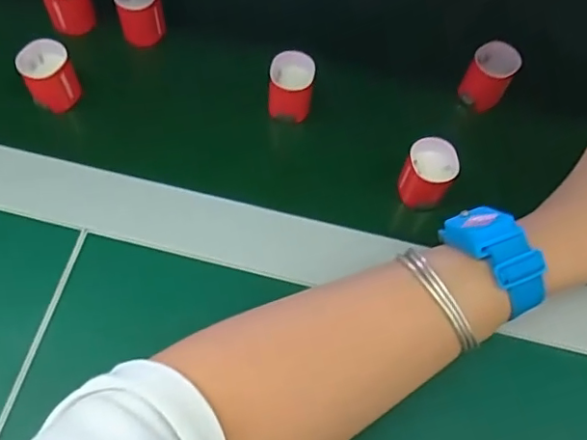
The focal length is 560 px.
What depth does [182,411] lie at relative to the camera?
21.3 centimetres

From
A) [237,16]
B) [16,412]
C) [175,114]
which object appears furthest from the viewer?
[237,16]

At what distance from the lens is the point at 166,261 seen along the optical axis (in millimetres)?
323

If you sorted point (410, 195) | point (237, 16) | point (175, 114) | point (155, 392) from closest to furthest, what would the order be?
point (155, 392) < point (410, 195) < point (175, 114) < point (237, 16)

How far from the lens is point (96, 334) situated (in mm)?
306

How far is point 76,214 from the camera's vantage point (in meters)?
0.329

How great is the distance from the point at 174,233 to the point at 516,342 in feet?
0.662

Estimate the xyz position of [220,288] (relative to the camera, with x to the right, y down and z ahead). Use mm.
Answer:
(-42, 40, 325)

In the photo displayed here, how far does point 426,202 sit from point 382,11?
0.350m

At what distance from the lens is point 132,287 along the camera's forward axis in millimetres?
317

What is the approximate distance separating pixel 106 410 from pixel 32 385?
105 millimetres

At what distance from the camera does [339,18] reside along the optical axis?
0.642 metres

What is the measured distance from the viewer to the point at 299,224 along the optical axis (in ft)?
1.090

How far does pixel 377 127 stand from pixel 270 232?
0.128 m

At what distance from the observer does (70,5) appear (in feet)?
1.260

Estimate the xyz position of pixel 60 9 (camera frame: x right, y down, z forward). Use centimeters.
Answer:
(-15.8, -14.3, 38.0)

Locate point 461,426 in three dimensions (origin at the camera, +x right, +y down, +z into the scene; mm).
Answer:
(88, 108, 295)

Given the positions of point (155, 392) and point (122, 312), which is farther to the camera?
point (122, 312)

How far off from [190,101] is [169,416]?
0.340 metres

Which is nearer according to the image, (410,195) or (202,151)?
(410,195)

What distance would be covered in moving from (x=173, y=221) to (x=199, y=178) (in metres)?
0.184

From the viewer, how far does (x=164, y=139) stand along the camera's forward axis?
494 mm

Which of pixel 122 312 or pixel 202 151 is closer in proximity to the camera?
pixel 122 312
